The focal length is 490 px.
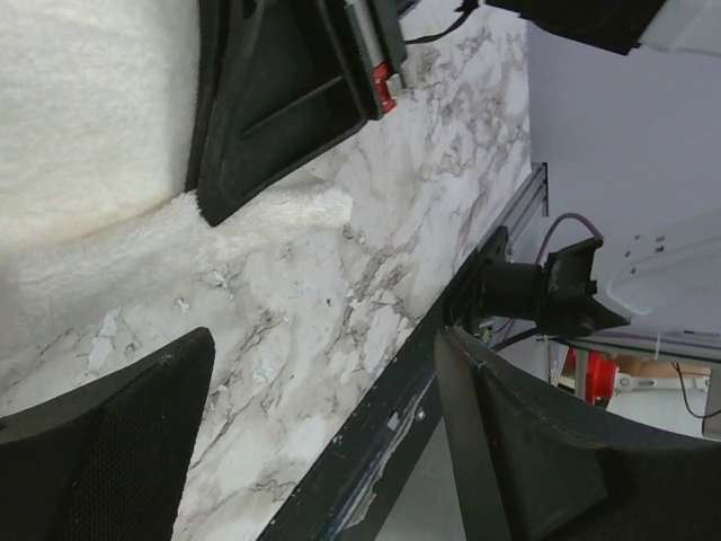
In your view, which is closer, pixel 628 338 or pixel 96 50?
pixel 96 50

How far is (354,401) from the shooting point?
1.158 ft

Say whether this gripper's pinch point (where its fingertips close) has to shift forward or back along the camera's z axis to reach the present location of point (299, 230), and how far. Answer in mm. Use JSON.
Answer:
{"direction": "forward", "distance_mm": 82}

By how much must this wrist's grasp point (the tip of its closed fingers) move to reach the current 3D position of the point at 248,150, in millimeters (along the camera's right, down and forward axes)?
(-33, -68, 46)

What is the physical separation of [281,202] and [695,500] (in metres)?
0.193

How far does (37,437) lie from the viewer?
66 millimetres

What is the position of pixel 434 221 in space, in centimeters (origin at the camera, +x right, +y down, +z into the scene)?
(6.6, -4.4, 44.5)

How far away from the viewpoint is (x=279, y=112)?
194mm

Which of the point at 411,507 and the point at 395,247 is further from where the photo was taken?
the point at 411,507

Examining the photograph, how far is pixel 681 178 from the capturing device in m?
0.682

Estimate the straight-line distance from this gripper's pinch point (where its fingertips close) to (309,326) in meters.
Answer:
0.151

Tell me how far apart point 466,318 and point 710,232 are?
0.231m

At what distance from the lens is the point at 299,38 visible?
7.53 inches

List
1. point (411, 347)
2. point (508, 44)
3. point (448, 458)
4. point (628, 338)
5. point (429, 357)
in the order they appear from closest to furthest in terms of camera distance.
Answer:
point (411, 347) < point (429, 357) < point (448, 458) < point (508, 44) < point (628, 338)

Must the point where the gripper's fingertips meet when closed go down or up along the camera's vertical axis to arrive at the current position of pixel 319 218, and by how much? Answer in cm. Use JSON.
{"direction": "up", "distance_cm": 4.5}

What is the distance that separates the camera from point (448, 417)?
0.133 m

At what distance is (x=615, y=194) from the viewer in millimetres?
737

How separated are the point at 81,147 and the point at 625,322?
0.461 m

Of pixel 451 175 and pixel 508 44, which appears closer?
pixel 451 175

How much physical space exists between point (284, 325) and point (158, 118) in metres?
0.135

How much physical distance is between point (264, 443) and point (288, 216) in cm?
13.3

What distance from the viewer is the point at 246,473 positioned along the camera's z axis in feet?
0.854

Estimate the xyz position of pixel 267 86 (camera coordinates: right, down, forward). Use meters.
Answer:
(-0.036, -0.072, 0.190)

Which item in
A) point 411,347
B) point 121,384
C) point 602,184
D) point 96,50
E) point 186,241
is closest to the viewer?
point 121,384

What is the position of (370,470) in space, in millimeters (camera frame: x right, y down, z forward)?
(7, 156, 380)

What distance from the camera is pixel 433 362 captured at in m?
0.467
